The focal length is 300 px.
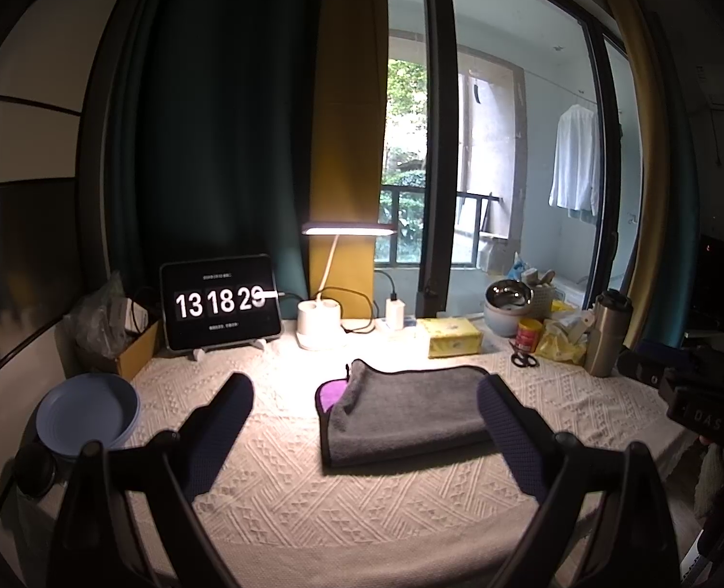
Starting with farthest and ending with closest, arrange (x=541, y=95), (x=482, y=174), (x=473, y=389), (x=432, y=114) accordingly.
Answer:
(x=482, y=174) > (x=541, y=95) > (x=432, y=114) > (x=473, y=389)

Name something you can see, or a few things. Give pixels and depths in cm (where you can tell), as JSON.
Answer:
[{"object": "white patterned tablecloth", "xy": [288, 487], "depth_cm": 27.6}, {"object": "lit desk lamp", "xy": [317, 323], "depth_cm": 62.2}, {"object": "purple underside", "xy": [330, 394]}, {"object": "grey towel", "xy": [408, 410], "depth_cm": 41.1}, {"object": "tablet clock", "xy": [220, 304], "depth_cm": 56.1}, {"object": "blue plate", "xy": [88, 414]}]

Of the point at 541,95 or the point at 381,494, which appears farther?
the point at 541,95

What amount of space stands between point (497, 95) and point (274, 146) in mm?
2675

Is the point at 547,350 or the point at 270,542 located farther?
the point at 547,350

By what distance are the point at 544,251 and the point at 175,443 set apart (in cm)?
294.4

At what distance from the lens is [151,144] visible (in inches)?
17.94

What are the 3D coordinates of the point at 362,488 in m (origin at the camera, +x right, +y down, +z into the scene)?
(0.000, 0.221, 0.284)

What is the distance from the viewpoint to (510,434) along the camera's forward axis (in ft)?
0.266

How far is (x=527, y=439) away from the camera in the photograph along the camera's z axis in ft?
0.232

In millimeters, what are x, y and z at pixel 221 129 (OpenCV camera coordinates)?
(-292, -342, 493)

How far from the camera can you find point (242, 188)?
56.0 centimetres

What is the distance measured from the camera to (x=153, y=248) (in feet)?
1.795

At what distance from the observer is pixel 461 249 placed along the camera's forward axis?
2.673 meters

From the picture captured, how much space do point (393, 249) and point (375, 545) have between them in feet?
8.154

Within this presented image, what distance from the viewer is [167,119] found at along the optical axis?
0.444 m

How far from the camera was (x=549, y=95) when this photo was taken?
1.718 m

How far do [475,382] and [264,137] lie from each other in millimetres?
605
